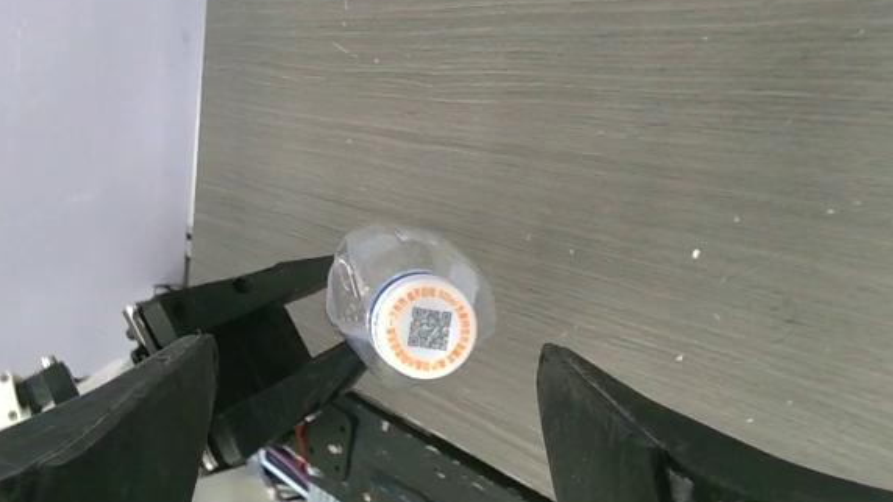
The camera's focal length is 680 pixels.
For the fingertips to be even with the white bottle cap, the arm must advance 3.2 cm.
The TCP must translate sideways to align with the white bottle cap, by 1.3 cm right.
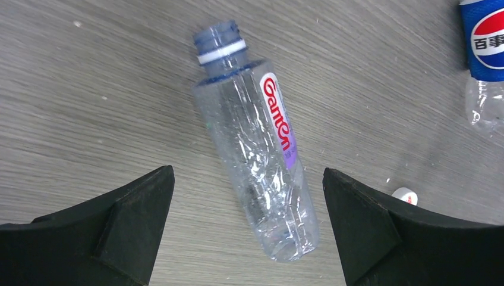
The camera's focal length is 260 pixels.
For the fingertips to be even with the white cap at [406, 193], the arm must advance 6.2 cm.
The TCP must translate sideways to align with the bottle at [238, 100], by 0.4 cm left.
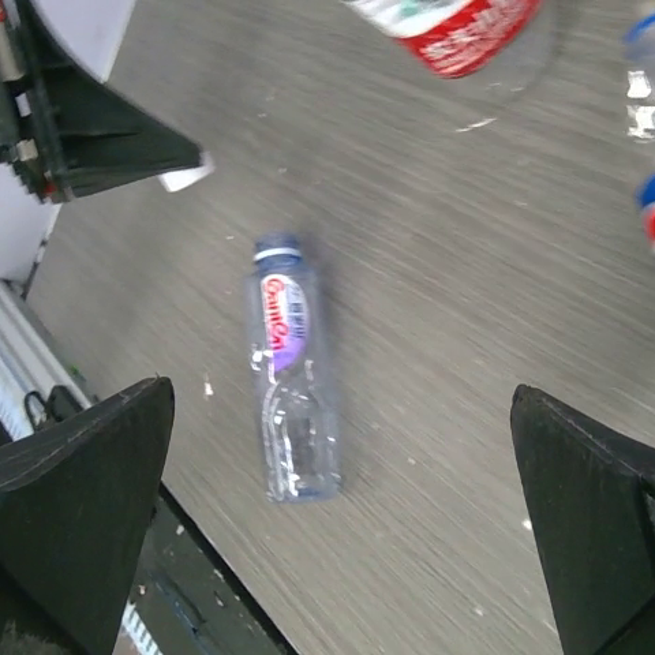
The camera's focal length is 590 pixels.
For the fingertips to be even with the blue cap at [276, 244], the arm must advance 22.2 cm.
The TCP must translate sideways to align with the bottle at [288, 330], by 3.7 cm left.
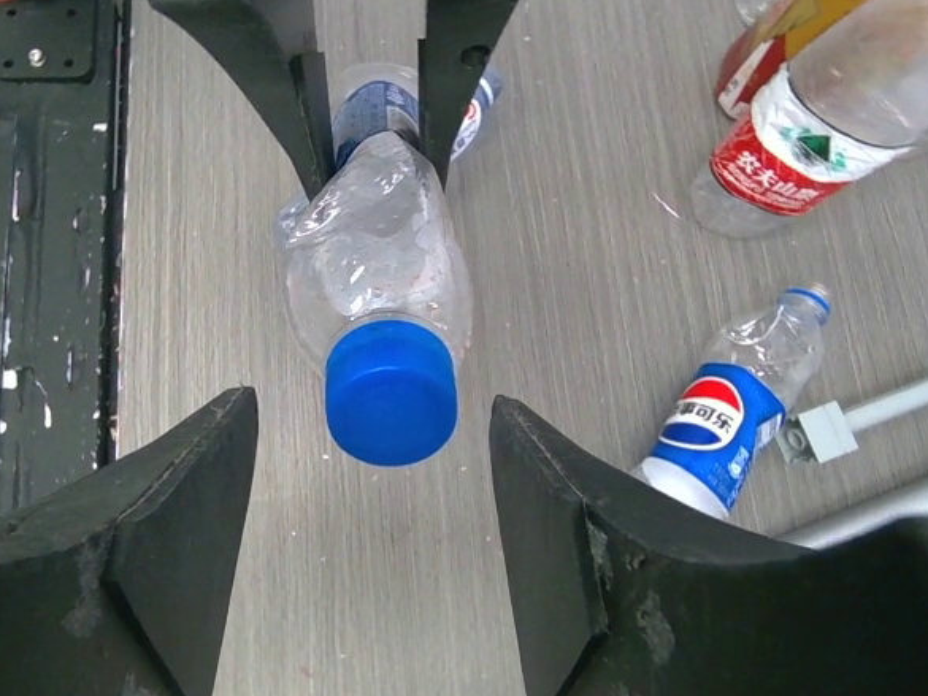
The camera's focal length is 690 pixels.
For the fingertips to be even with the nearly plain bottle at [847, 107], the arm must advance 22.6 cm.
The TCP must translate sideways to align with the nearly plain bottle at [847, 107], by 23.9 cm right.
